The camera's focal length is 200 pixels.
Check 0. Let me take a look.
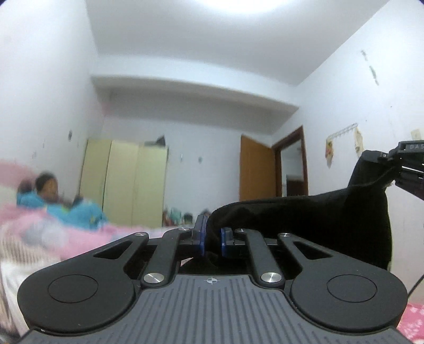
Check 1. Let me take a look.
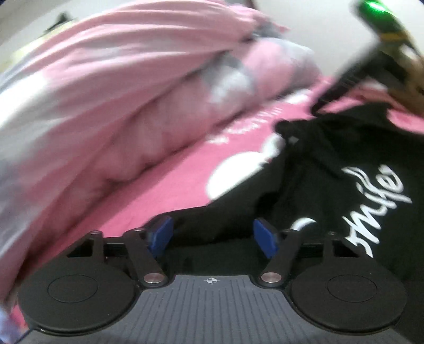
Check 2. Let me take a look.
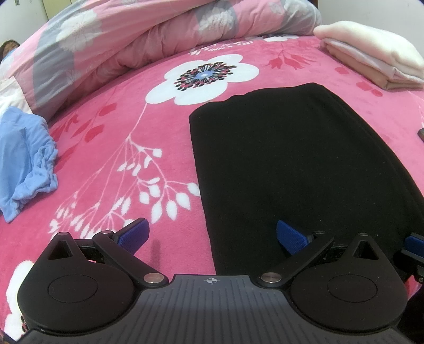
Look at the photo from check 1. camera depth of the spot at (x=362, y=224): 0.5 feet
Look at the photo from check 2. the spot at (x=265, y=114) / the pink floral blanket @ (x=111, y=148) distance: 0.7 feet
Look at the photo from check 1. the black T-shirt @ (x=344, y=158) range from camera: 0.7 feet
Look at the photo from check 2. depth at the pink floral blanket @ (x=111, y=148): 0.9 feet
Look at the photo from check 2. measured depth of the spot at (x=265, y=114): 0.7 feet
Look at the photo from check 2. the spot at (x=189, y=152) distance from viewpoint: 0.8 feet
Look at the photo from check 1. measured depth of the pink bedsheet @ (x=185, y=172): 1.0 feet
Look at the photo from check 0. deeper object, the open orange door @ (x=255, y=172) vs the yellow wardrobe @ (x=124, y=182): the open orange door
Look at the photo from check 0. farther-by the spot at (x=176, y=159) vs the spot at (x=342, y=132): 3.8 feet
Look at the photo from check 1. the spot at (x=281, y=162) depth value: 0.7 feet
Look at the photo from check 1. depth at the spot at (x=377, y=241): 0.4 feet
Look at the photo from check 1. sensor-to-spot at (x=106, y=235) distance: 0.8 feet
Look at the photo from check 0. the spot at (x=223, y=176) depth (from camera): 9.3 feet
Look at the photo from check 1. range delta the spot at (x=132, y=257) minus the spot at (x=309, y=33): -3.6 feet
